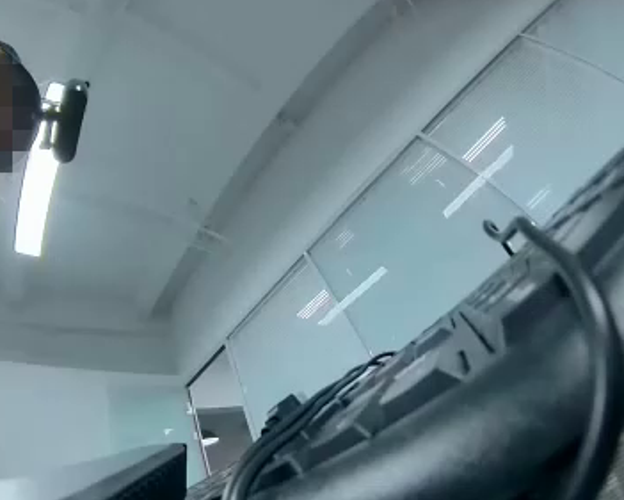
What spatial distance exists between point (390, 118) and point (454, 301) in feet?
4.237

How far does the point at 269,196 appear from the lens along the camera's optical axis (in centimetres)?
239.9

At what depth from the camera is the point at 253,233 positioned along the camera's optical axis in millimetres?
2368

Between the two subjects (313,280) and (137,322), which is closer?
(313,280)

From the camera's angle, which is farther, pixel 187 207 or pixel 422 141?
pixel 187 207

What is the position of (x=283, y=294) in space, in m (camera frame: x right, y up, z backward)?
(-0.205, -0.322, -1.943)

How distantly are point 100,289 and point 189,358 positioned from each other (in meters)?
1.252

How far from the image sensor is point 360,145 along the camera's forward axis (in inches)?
76.05

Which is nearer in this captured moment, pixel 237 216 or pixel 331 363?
pixel 331 363

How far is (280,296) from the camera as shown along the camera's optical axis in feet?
6.422

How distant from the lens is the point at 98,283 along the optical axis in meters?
2.270

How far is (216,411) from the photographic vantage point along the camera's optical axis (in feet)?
7.453

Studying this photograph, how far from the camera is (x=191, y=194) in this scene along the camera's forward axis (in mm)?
2273

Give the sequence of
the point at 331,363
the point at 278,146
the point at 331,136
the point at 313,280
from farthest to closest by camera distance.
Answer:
the point at 278,146 > the point at 331,136 > the point at 313,280 > the point at 331,363

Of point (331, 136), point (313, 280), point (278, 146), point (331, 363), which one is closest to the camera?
point (331, 363)

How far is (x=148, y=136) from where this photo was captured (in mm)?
1835

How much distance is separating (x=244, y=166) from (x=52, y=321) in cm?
249.3

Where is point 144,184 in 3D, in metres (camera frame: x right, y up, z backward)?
(-1.363, 0.615, -2.026)

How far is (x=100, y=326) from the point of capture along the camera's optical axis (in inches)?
87.95

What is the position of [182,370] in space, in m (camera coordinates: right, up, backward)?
(-1.383, -1.257, -2.434)

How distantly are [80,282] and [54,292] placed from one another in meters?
0.351

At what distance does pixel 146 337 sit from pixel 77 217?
1.487 m

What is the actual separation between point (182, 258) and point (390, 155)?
7.211 feet
